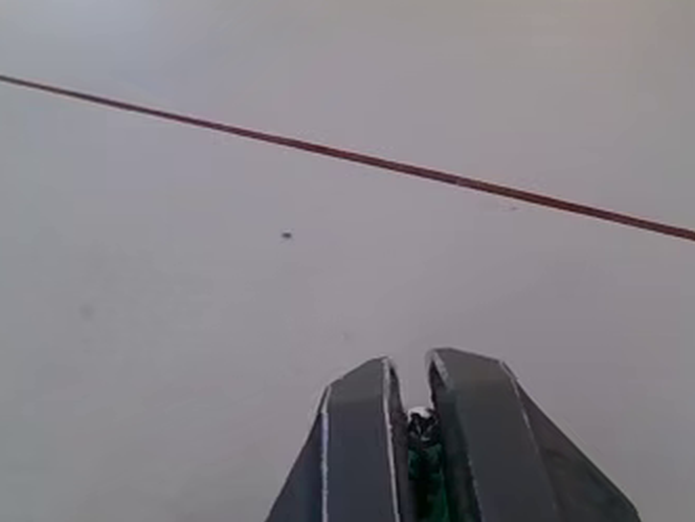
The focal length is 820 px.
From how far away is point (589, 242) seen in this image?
16.8cm

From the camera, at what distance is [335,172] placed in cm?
19.8

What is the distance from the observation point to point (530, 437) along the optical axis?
2.90 inches

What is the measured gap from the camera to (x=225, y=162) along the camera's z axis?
206 millimetres

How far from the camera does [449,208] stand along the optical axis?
183 millimetres

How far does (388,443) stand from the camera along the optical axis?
0.246ft

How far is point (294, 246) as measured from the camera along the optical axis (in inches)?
7.01

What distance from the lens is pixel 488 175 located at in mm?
193

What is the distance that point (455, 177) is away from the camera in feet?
0.636
